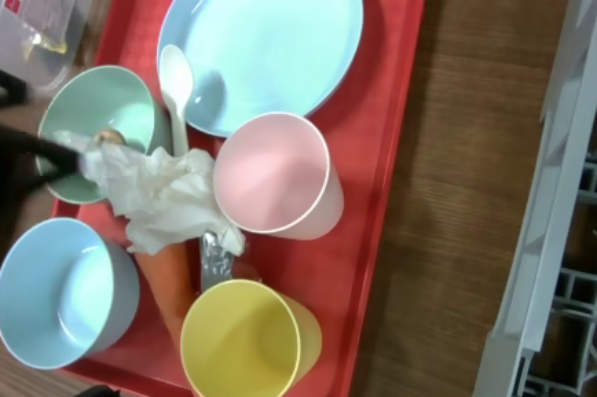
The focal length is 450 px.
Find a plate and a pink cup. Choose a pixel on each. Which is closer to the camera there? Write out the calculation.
Plate: pixel (268, 48), depth ≈ 38.3 cm
Pink cup: pixel (277, 183), depth ≈ 32.2 cm
Depths: 32.2 < 38.3
Answer: pink cup
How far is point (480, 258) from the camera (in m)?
0.313
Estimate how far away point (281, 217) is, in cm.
32.8
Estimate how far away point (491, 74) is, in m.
0.333
